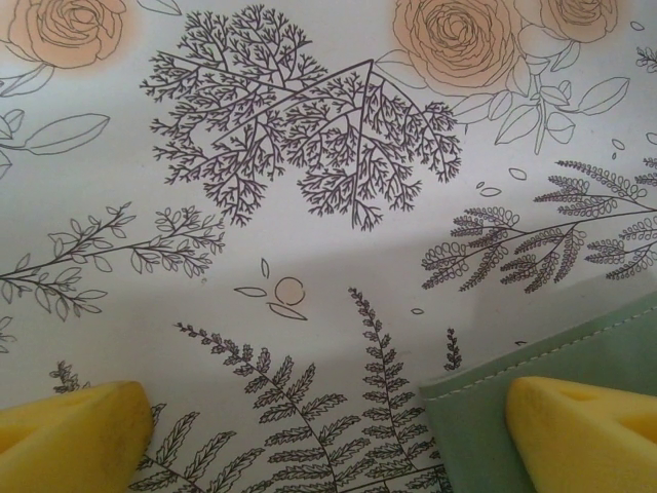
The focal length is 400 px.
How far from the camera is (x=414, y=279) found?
0.347 ft

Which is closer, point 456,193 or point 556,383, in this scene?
point 556,383

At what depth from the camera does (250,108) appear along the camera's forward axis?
0.106m

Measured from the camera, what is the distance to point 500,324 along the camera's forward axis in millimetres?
107

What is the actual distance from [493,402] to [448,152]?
0.066m

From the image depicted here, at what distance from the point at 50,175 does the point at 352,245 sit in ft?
0.252

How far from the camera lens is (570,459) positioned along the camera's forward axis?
74 millimetres

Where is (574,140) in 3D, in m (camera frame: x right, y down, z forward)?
(0.072, -0.032, 0.117)

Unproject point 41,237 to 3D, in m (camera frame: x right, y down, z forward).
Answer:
(-0.070, -0.002, 0.095)

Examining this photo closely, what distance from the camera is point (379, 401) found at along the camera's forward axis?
0.101 m

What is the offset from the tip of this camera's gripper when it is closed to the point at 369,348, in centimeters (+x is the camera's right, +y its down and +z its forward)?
(0.8, -0.8, 0.8)

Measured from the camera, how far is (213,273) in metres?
0.099

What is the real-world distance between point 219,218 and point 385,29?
0.071 meters

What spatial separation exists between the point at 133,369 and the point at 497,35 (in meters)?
0.135

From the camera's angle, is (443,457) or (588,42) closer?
(443,457)

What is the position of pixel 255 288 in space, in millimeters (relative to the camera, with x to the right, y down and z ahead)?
(-19, 10, 100)

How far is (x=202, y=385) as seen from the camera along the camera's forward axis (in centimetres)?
9.6

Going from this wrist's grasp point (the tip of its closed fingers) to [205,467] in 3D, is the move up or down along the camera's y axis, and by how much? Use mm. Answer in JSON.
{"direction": "down", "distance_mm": 18}

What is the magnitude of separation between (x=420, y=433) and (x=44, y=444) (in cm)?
8.0

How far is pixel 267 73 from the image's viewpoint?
107 mm

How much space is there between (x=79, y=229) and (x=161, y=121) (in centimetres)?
3.4

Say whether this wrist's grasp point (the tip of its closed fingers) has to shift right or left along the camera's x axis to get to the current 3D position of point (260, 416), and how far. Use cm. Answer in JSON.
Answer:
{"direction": "left", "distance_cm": 1.9}

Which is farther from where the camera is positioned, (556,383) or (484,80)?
(484,80)

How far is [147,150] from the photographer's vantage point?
10.1cm

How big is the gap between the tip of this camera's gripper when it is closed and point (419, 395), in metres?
0.023
